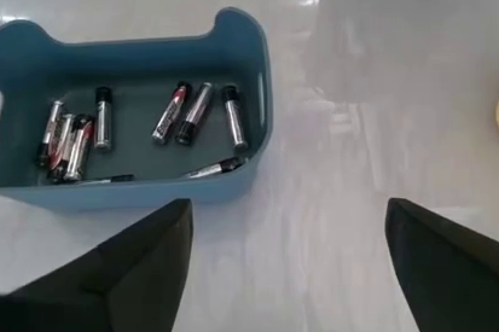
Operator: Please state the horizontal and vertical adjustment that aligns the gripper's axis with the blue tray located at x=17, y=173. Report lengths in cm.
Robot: The in-plane displacement from the gripper axis to the blue tray located at x=17, y=173 amounts to 15.0 cm to the left and 3.4 cm down.
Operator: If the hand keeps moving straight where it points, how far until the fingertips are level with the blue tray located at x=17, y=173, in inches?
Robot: Roughly 4.4 in ahead of the tips.
